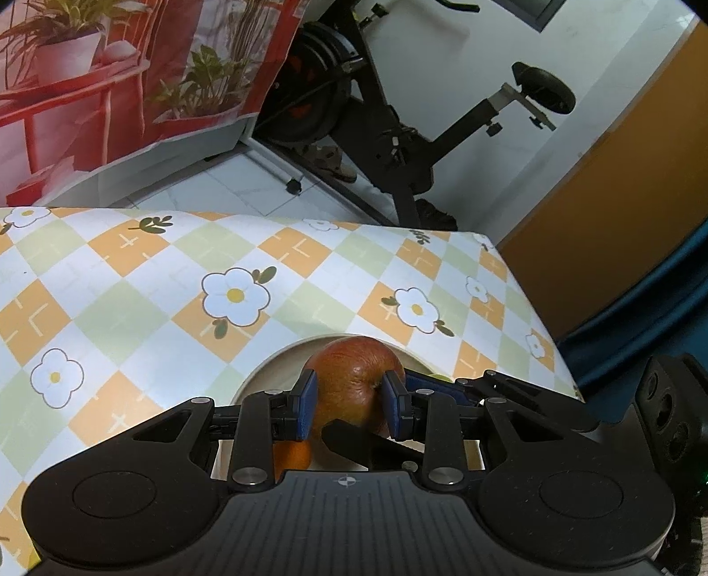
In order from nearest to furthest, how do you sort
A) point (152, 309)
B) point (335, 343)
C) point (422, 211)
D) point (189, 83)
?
point (335, 343) → point (152, 309) → point (189, 83) → point (422, 211)

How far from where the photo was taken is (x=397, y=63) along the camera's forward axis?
1.076 metres

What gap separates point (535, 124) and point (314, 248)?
877 millimetres

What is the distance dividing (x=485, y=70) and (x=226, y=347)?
4.091ft

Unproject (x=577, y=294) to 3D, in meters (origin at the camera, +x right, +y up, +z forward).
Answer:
(0.569, -0.013, 0.710)

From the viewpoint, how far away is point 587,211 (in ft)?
1.968

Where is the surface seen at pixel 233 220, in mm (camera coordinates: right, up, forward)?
(-120, 68, 313)

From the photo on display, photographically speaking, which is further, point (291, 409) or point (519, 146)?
point (519, 146)

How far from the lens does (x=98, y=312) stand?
0.189 metres

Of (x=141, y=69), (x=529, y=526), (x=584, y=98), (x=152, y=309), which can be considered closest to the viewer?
(x=529, y=526)

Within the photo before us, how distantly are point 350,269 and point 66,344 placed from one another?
0.865ft

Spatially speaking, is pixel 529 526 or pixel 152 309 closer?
pixel 529 526

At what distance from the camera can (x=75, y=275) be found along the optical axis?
0.192 m

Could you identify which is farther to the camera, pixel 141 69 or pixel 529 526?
pixel 141 69

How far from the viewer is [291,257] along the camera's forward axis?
1.008 ft

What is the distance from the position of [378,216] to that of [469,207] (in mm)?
392

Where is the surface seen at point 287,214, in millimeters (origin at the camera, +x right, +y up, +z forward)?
(-223, 247, 1089)

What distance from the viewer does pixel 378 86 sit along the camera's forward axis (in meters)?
0.923

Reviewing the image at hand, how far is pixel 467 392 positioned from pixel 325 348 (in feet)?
0.299

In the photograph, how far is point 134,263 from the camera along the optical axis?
226 mm

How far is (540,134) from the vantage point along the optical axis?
1009mm

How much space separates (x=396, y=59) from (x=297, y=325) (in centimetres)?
123.9

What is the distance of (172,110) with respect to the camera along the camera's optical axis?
678mm
